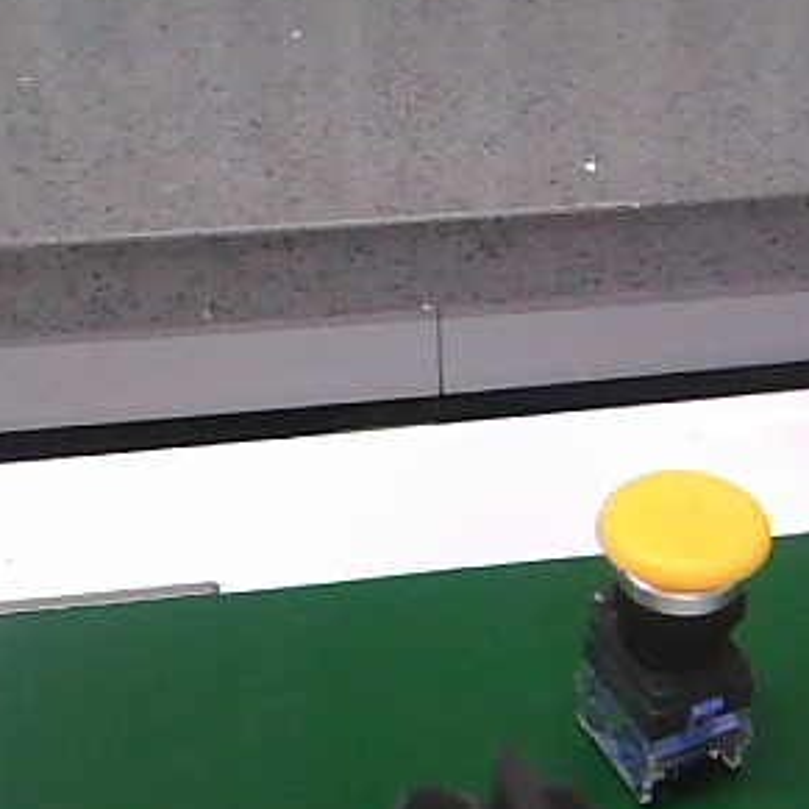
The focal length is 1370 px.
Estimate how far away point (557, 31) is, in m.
0.64
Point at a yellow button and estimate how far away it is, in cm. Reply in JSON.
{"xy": [685, 529], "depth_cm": 30.5}
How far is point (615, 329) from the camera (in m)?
0.56
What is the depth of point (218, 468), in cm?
55.0
